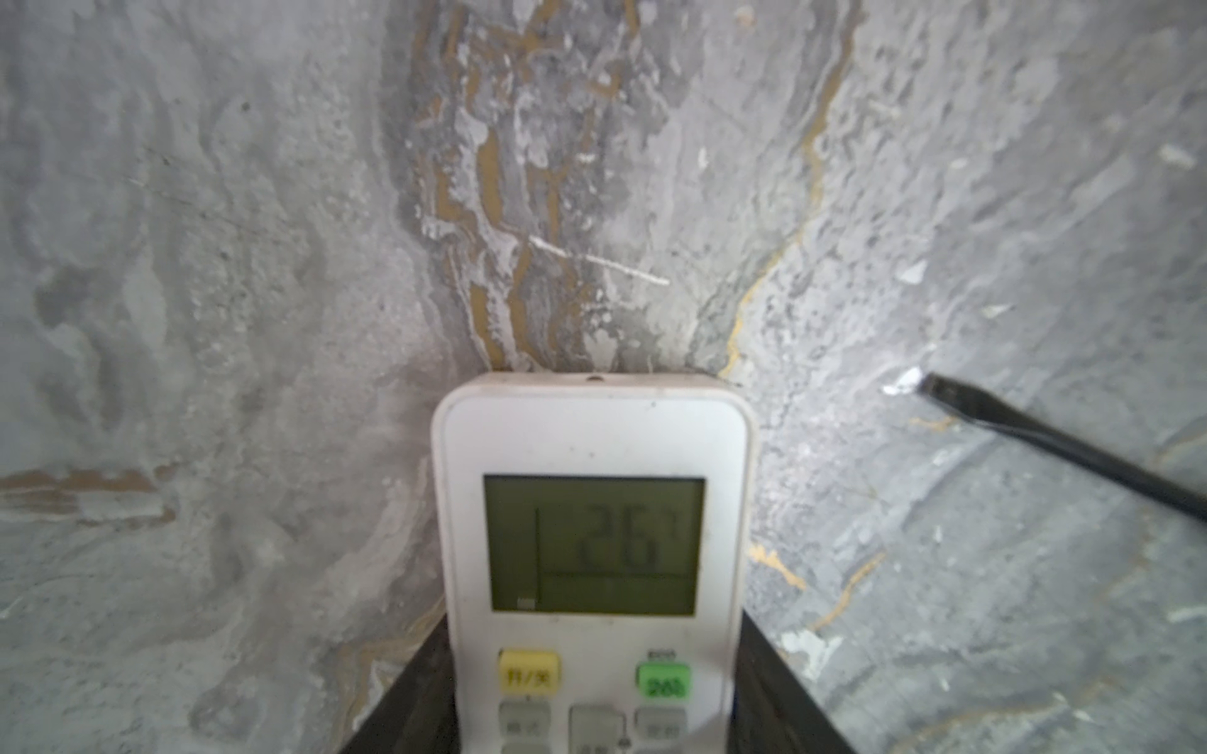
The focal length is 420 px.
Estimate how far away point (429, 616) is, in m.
0.099
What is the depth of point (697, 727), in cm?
8.1
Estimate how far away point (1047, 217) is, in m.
0.075
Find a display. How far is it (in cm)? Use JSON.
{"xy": [593, 543], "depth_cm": 7.3}
